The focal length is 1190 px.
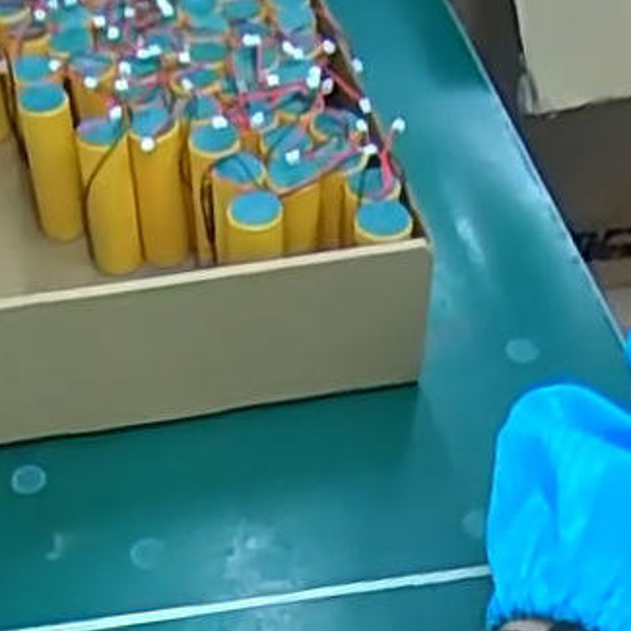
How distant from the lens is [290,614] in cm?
41.3

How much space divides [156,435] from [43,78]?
171 millimetres

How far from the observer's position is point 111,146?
493 millimetres

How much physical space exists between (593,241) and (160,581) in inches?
24.06

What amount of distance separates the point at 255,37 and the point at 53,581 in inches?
10.26

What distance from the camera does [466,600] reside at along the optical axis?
421mm

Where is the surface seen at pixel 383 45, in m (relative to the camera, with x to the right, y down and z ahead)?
(0.040, -0.159, 0.716)

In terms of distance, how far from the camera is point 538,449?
1.180 ft

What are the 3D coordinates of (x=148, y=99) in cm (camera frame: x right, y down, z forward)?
(-7.2, -9.2, 51.0)

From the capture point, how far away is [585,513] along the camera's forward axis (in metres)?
0.33

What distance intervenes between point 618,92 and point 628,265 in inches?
12.67

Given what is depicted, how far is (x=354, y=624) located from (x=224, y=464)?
88 mm

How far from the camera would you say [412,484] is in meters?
0.46

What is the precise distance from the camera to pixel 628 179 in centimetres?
85.8

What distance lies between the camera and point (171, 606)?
1.355 ft

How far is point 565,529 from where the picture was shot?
0.33 m

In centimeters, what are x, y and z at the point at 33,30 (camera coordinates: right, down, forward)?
(-13.1, -13.2, 55.1)
